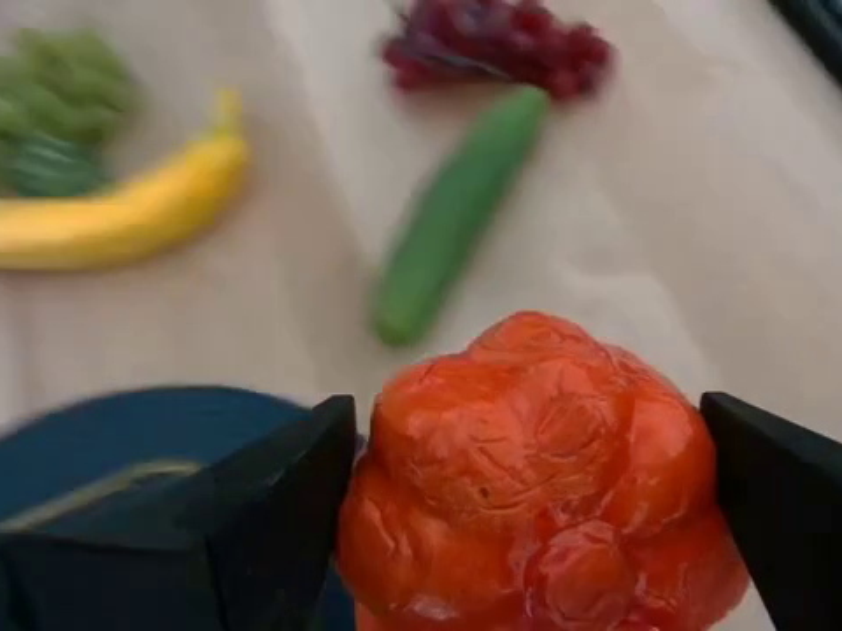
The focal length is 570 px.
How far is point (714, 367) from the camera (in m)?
0.285
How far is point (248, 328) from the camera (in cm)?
30.5
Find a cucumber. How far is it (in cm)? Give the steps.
Position in the image: (456, 202)
Edges: (421, 192), (485, 229)
Apparent size = √((485 − 421)² + (229 − 192)²) = 74 px
Actual size ≈ 3.7 cm
Distance = focal length × actual size ÷ apparent size = 570 × 3.7 ÷ 74 = 28.5 cm
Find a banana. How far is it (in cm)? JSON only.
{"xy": [99, 230], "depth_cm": 29.8}
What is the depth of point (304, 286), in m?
0.311
